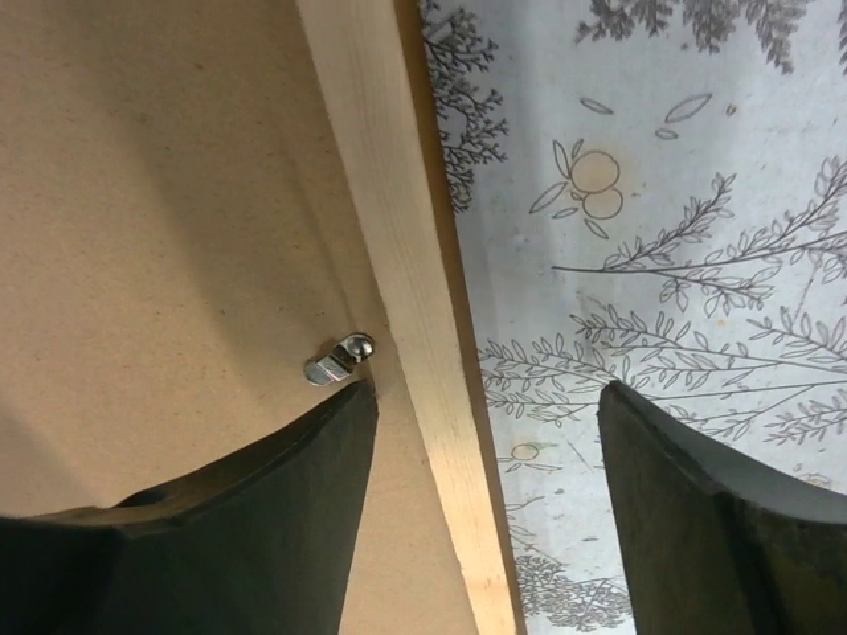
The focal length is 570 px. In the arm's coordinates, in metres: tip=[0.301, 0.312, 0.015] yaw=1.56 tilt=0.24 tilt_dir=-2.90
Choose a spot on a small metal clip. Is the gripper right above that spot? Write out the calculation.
Small metal clip: at (324, 371)
Where the gripper would land: (485, 389)
Gap right in the image ≈ -0.042 m
Gap up in the image ≈ 0.006 m
Image right, in the arm's axes = (cos(yaw), sin(yaw)) = (cos(1.56), sin(1.56)) = (0.011, 1.000)
Image up, in the arm's axes = (-sin(yaw), cos(yaw)) = (-1.000, 0.011)
Move = gap right × image right + gap up × image up = -0.042 × (0.011, 1.000) + 0.006 × (-1.000, 0.011) = (-0.006, -0.042) m
Target = tip + move = (0.301, 0.312) + (-0.006, -0.042) = (0.295, 0.270) m
Length of the move = √((-0.006)² + (-0.042)²) = 0.042 m
Lined up (within 0.02 m)? 0.042 ≥ 0.02, so no
